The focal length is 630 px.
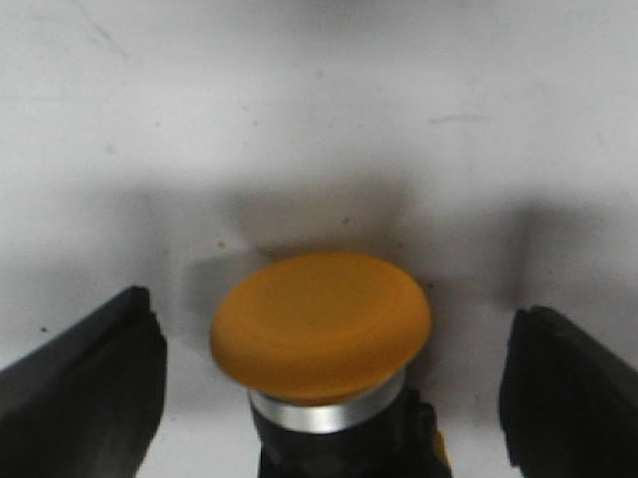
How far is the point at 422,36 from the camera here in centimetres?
11.3

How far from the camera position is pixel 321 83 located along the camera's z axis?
116 millimetres

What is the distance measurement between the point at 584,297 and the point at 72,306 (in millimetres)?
107

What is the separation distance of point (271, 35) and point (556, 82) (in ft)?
0.178

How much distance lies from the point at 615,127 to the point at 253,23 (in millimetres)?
72

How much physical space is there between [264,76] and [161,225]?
36mm

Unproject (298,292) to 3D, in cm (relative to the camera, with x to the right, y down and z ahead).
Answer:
(-0.4, 0.9, 11.3)

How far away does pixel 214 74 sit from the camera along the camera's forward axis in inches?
4.55

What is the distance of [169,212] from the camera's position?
125 millimetres

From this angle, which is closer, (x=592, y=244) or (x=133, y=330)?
(x=133, y=330)

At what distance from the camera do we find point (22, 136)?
0.393ft

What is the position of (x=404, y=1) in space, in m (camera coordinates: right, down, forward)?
(0.015, -0.043, 0.111)

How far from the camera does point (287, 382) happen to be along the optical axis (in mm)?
100

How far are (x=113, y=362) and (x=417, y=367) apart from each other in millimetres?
68

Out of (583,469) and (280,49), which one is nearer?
(583,469)

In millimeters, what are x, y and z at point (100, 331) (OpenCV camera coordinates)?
(-33, 14, 99)

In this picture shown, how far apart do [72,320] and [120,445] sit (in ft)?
0.129

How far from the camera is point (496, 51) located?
0.114 metres

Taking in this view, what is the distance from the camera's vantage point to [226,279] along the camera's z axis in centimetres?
13.1

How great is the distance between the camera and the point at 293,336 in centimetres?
10.3
